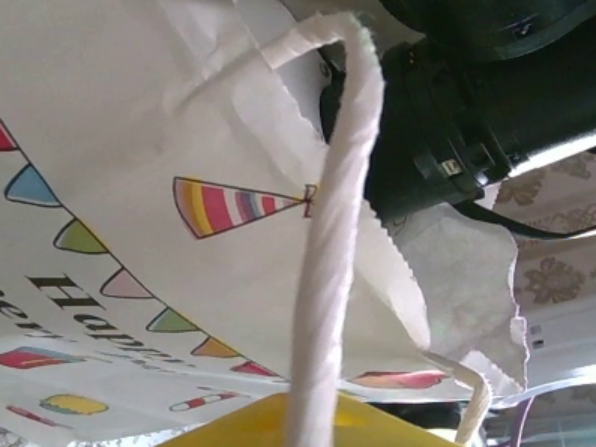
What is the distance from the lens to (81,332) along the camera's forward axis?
0.154 metres

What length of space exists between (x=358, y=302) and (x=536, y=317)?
0.363 m

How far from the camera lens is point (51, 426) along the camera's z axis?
0.909 feet

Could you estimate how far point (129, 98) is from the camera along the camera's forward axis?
9.0cm

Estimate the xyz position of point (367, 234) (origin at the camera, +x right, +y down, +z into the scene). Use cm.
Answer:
(1.3, 0.2, 10.7)

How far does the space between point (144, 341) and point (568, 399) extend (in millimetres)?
771

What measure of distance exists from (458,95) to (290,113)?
0.351 feet

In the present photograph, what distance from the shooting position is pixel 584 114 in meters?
0.171

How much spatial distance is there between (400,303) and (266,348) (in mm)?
36

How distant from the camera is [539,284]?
29.60 inches

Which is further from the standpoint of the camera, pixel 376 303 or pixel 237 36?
pixel 376 303

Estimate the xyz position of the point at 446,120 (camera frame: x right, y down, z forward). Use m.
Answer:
(0.047, -0.033, 0.184)

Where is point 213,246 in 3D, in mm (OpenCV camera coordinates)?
(-16, 4, 112)

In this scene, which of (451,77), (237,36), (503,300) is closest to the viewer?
(237,36)

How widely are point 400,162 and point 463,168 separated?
2.1cm

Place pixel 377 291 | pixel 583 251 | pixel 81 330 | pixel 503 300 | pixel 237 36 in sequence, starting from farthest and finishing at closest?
pixel 583 251
pixel 503 300
pixel 81 330
pixel 377 291
pixel 237 36

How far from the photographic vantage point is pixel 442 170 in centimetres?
19.3

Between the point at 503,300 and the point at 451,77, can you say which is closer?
the point at 451,77

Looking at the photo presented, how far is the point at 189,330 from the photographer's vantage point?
139 millimetres

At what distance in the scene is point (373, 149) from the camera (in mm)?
199

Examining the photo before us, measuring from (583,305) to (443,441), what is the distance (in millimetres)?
383

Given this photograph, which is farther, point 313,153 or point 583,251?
point 583,251

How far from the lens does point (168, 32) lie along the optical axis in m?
0.083
